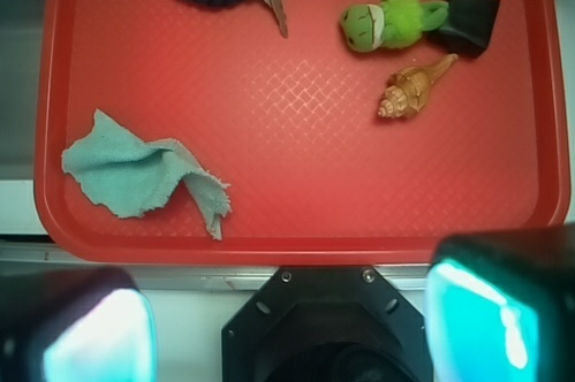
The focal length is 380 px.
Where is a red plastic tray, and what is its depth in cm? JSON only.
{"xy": [289, 220], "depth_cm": 29.1}
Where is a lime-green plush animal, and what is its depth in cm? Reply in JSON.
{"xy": [387, 21], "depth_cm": 27.3}
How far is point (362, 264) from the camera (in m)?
0.280
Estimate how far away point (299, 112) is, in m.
0.298
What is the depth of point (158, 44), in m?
0.300
